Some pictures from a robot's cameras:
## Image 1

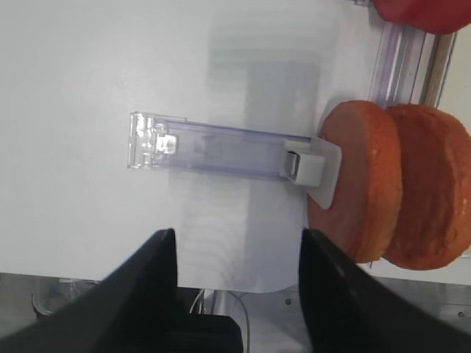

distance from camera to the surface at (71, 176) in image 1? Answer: 25 cm.
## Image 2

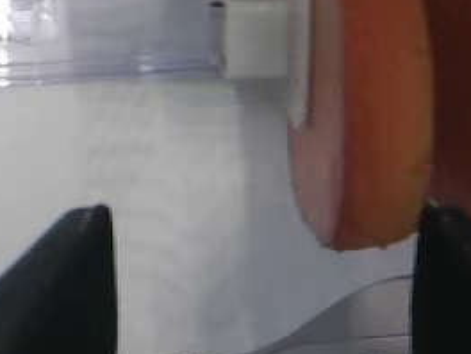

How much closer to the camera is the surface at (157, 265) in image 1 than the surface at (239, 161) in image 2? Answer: 18 cm.
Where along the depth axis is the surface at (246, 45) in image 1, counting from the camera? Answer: 24 cm.
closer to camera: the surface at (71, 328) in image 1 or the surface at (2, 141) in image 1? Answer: The surface at (71, 328) in image 1.
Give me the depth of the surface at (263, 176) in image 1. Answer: 26 cm.
